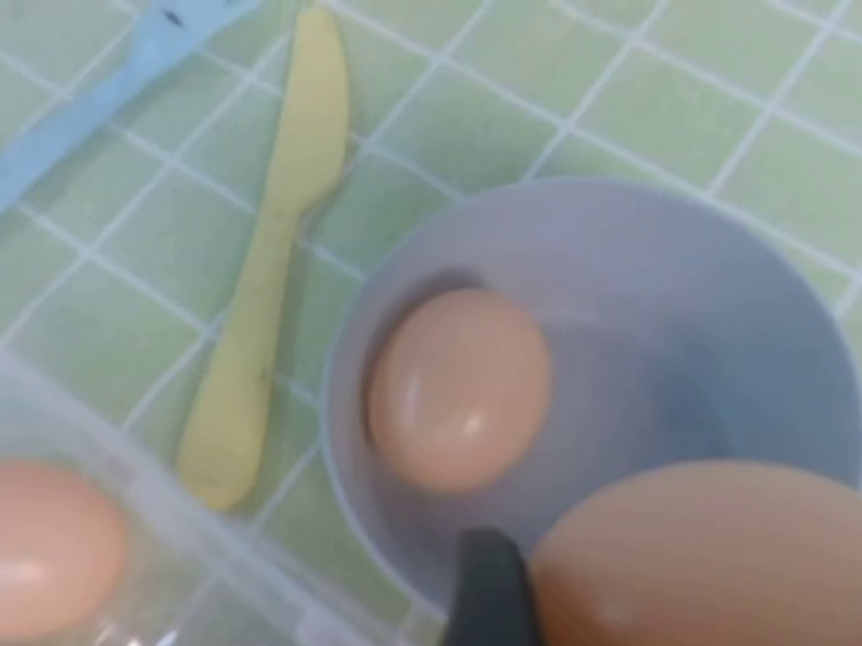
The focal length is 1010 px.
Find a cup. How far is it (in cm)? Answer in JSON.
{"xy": [703, 335], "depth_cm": 26.5}
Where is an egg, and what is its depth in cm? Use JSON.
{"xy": [720, 621], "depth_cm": 10.1}
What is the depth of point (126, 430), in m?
0.297
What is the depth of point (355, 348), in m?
0.251
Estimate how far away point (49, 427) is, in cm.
29.9
